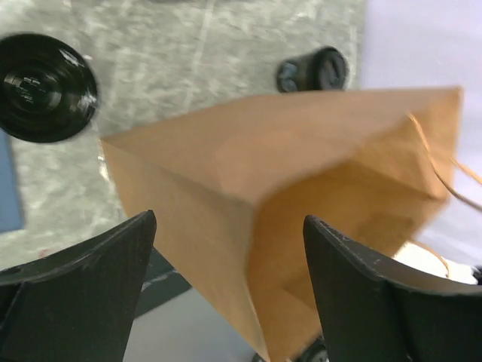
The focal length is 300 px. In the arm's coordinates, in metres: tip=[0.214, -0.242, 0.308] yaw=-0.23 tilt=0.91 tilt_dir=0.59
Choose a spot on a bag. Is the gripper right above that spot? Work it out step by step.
Bag: pixel (231, 175)
Where the gripper would land: (81, 148)
Gap right in the picture: about 0.024 m
Gap up in the picture: about 0.013 m (measured in the arm's xy plane; from this camera angle, the point appears below the landing spot)
Picture right, in the arm's axes = (cos(yaw), sin(yaw)) = (cos(-0.23), sin(-0.23)) = (0.974, -0.228)
Picture up, in the arm's axes = (-sin(yaw), cos(yaw)) = (0.228, 0.974)
Move = gap right * picture right + gap up * picture up = 0.024 * (0.974, -0.228) + 0.013 * (0.228, 0.974) = (0.026, 0.007) m
Goal = tip + move = (0.214, -0.242) + (0.026, 0.007) = (0.240, -0.235) m
Length of the move = sqrt(0.026^2 + 0.007^2) = 0.027 m
Lined up (within 0.02 m)? 0.027 >= 0.02, so no
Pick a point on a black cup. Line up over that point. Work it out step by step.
Black cup: pixel (49, 96)
Where the gripper would land: (81, 148)
Gap right in the picture: about -0.028 m
Gap up in the picture: about 0.062 m
Picture right, in the arm's axes = (cos(yaw), sin(yaw)) = (cos(-0.23), sin(-0.23)) = (0.974, -0.228)
Picture up, in the arm's axes = (-sin(yaw), cos(yaw)) = (0.228, 0.974)
Move = gap right * picture right + gap up * picture up = -0.028 * (0.974, -0.228) + 0.062 * (0.228, 0.974) = (-0.013, 0.067) m
Goal = tip + move = (0.214, -0.242) + (-0.013, 0.067) = (0.201, -0.175) m
Length of the move = sqrt((-0.013)^2 + 0.067^2) = 0.068 m
Lined up already (within 0.02 m)? 0.068 >= 0.02, so no
